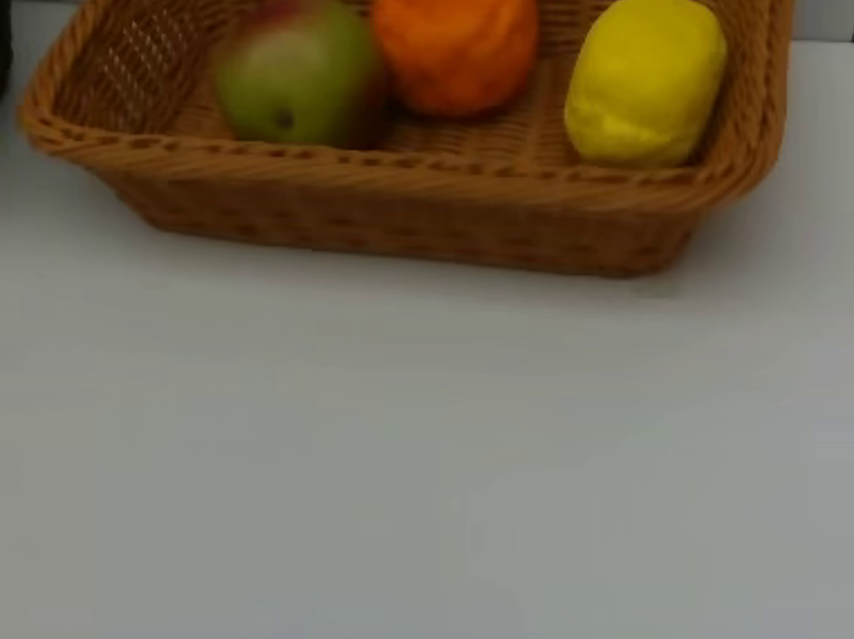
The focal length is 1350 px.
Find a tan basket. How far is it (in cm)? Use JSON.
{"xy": [496, 191], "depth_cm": 48.7}
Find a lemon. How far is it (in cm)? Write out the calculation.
Location: (644, 86)
Endpoints: (579, 60), (713, 105)
Size in the image = sqrt((713 - 579)**2 + (105 - 60)**2) = 141 px
Physical size ~ 5.6 cm
Distance from the camera = focal length * physical size / size in the image = 1350 * 5.6 / 141 = 53.6 cm
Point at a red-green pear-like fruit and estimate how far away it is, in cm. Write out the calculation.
Location: (301, 75)
Endpoints: (216, 70), (386, 70)
Size in the image = 386 - 216 = 170 px
Physical size ~ 7.1 cm
Distance from the camera = focal length * physical size / size in the image = 1350 * 7.1 / 170 = 56.4 cm
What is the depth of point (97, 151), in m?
0.517
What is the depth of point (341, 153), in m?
0.505
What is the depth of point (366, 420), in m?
0.509
